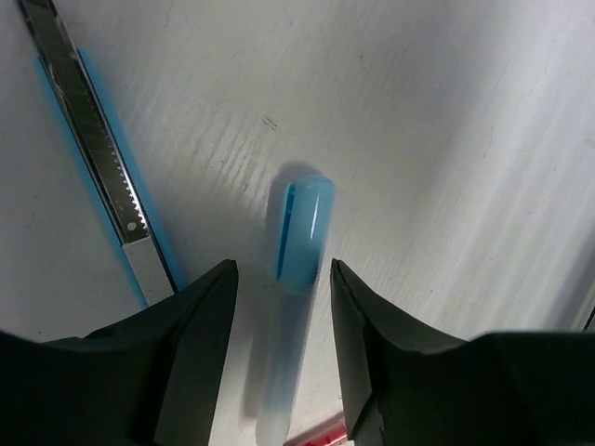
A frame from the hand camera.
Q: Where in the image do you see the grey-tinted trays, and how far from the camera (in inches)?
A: I'd need a view that shows the grey-tinted trays, and this one doesn't.
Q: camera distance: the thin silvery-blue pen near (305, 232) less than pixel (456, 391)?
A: no
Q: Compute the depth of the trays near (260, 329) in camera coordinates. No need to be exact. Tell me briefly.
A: I can't spot any trays.
